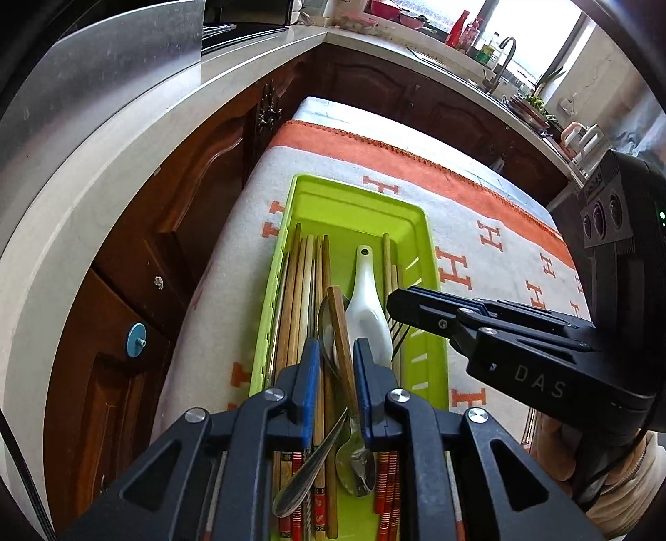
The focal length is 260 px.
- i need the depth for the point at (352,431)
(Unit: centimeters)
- 14.5 centimeters
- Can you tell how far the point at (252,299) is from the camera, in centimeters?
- 18.3 centimeters
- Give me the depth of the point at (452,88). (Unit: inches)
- 22.3 inches
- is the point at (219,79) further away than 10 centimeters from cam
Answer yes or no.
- yes
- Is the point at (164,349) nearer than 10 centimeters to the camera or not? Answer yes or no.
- no
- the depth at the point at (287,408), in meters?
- 0.075 meters
